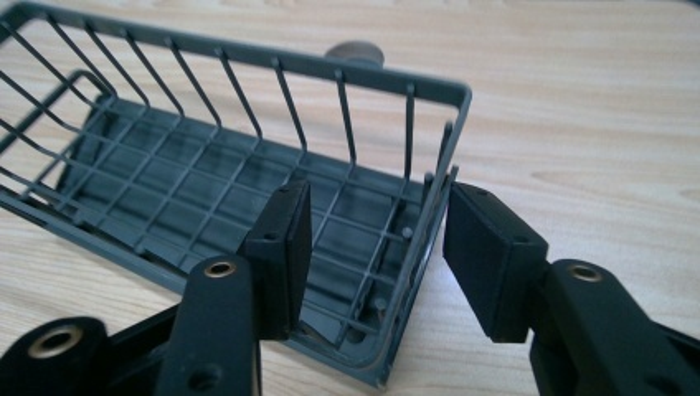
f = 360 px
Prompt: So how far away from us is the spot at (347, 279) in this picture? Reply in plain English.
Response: From the lens, the spot at (347, 279) is about 0.184 meters away.

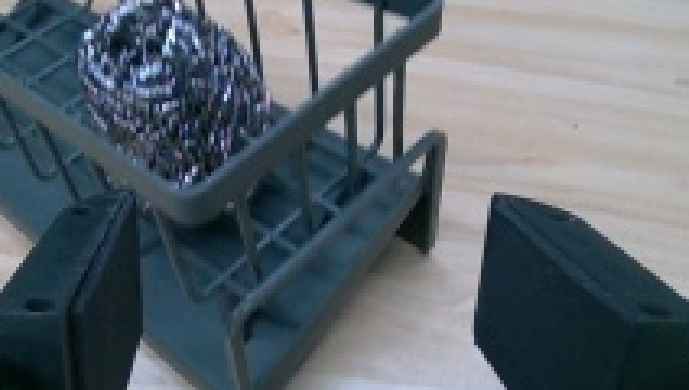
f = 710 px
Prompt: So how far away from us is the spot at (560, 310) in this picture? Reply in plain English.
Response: From the lens, the spot at (560, 310) is about 0.088 meters away.

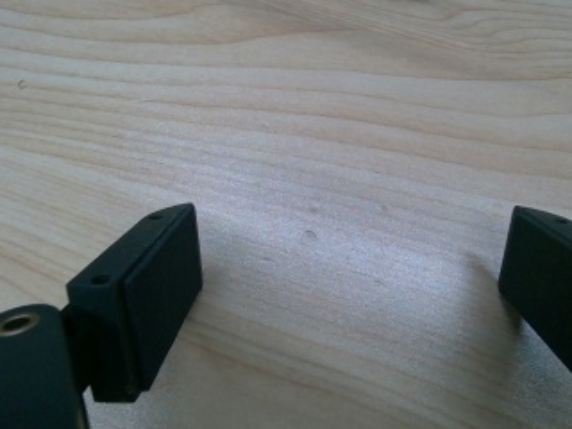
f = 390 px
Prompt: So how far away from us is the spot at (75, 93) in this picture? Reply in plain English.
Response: From the lens, the spot at (75, 93) is about 0.138 meters away.

